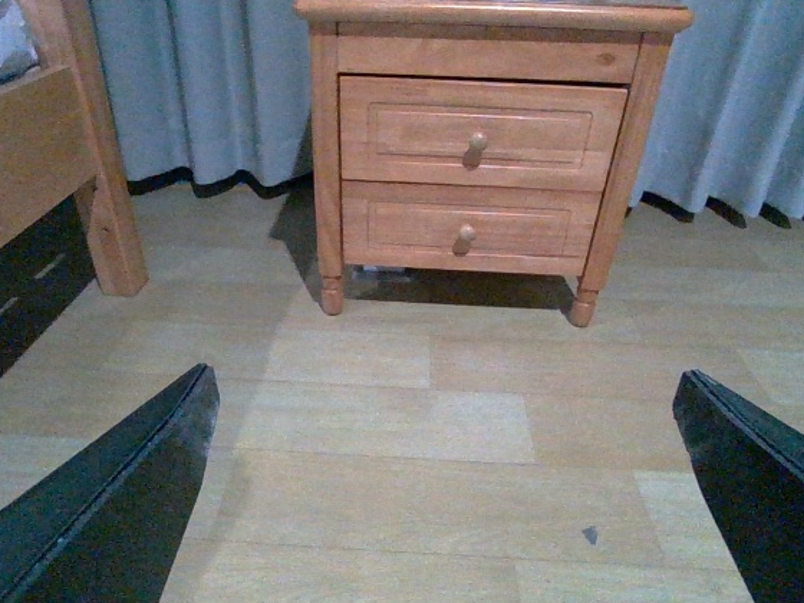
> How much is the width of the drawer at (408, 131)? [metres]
~0.131 m
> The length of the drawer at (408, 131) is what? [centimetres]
~35.5 cm
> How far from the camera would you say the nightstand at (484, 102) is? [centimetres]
~72.4 cm
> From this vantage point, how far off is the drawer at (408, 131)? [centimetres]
~74.6 cm
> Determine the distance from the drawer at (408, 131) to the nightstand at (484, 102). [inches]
~4.1 in
